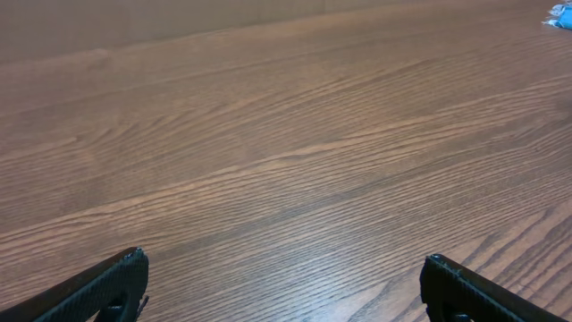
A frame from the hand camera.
(1) Which of point x=293, y=303 and point x=393, y=39 is the camera farther from?
Solution: Point x=393, y=39
(2) Between point x=226, y=126 and point x=29, y=221, which is nearer the lens?
Solution: Point x=29, y=221
(3) Out of point x=279, y=123 and point x=392, y=308, which is closer in?
Solution: Point x=392, y=308
(4) Give me the range from the camera to point x=411, y=111. Roughly is fine.
Solution: 382 mm
(5) What's the distance between point x=29, y=221 and point x=411, y=111? Roughly is fine.
Solution: 434 mm
